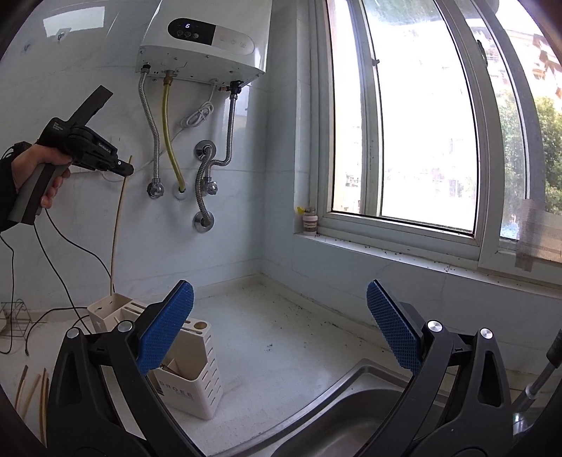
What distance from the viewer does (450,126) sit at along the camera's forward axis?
37.2cm

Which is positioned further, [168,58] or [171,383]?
[168,58]

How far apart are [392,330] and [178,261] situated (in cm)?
60.5

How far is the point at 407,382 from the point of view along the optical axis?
0.28m

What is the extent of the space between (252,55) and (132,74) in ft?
1.10

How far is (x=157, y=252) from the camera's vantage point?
52.7 cm

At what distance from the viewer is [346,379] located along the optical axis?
1.034 ft

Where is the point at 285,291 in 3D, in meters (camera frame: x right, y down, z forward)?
(0.019, 0.220, 0.667)

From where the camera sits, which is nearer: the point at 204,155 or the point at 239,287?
the point at 204,155

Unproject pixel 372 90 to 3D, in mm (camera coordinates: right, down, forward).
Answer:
(267, -379, 495)

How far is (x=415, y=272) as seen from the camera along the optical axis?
1.197 feet

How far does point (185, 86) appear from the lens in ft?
1.59

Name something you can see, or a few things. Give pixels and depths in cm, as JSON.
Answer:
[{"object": "utensil holder", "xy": [191, 369], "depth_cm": 24.3}]

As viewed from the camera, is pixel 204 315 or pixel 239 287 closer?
pixel 204 315

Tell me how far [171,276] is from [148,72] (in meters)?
0.56

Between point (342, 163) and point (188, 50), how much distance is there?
0.52 meters

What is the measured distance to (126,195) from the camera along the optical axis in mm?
451

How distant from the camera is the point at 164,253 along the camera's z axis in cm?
54.2
